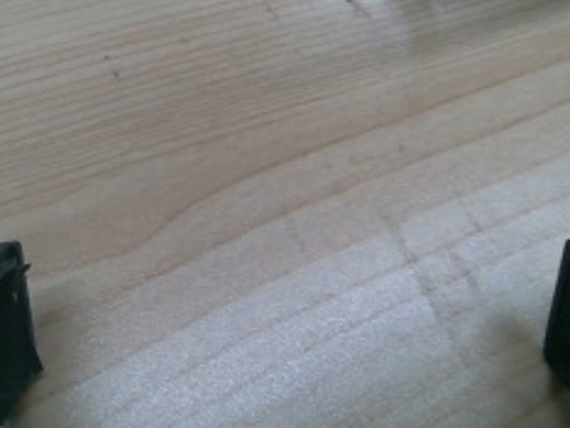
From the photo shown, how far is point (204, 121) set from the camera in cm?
13.5

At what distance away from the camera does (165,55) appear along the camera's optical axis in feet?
0.469

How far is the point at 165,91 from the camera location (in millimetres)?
138

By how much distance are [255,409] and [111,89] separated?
8.8cm

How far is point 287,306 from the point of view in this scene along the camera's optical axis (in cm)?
11.4

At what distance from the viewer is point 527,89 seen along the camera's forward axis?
0.143 meters

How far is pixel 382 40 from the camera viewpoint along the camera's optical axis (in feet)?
0.484

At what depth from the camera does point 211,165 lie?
13.0 centimetres

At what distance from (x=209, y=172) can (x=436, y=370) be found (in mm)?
67

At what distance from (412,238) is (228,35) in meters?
0.074

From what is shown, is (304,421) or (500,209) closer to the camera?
(304,421)

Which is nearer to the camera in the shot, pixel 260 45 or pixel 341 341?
pixel 341 341

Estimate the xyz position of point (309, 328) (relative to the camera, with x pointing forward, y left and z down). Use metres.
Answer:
(0.113, -0.005, 0.024)

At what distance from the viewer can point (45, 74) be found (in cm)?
13.7

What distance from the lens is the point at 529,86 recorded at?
0.471 feet

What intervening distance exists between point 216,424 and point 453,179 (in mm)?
78

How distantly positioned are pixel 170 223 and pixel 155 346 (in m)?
0.029

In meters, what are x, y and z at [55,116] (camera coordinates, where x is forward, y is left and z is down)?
(0.132, 0.059, -0.025)

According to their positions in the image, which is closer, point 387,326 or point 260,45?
point 387,326

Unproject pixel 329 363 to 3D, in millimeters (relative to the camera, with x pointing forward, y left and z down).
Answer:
(110, -9, 31)

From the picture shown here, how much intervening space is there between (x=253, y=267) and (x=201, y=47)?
65 mm
